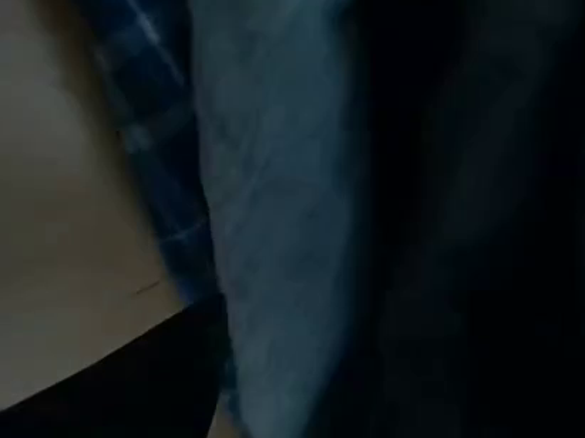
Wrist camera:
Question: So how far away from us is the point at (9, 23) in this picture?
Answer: 10.5 centimetres

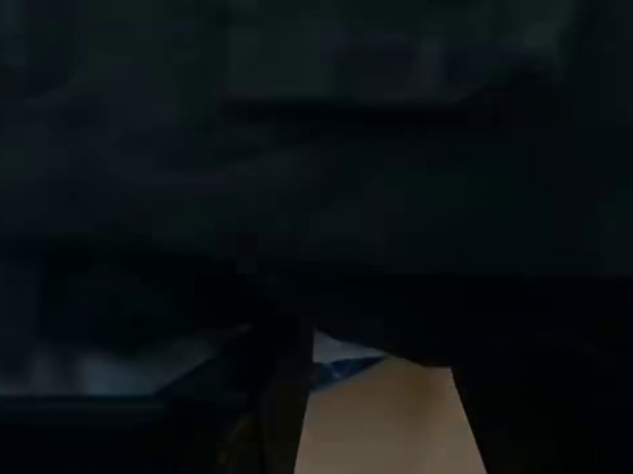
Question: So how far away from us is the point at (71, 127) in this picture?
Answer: 13.0 centimetres

